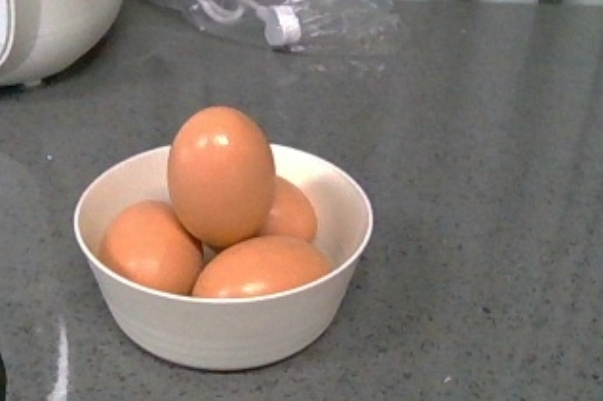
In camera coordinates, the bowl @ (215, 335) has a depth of 269 millimetres.
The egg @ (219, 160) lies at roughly 281 millimetres from the camera.
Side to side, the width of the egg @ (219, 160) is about 41 millimetres.
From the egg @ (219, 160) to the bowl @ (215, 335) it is 64 millimetres.
